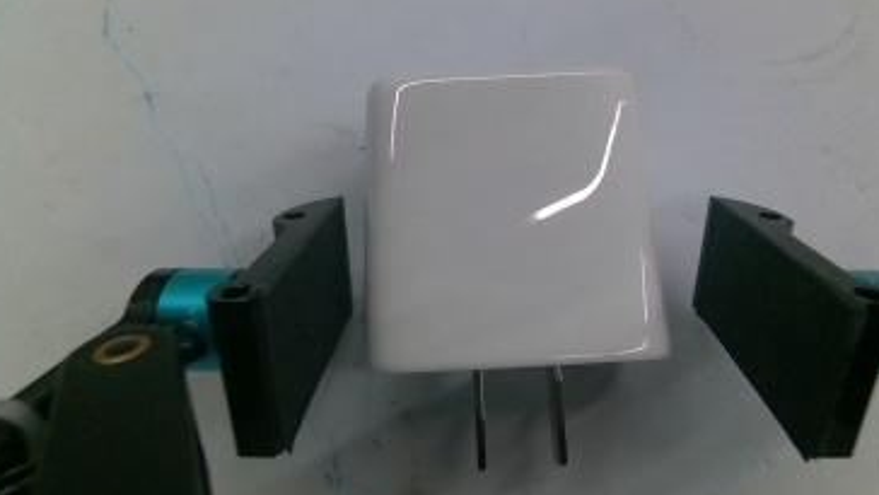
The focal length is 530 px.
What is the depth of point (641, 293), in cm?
8.1
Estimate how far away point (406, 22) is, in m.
0.121
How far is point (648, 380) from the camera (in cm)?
10.1
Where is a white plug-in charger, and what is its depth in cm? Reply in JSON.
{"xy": [515, 281], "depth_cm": 8.1}
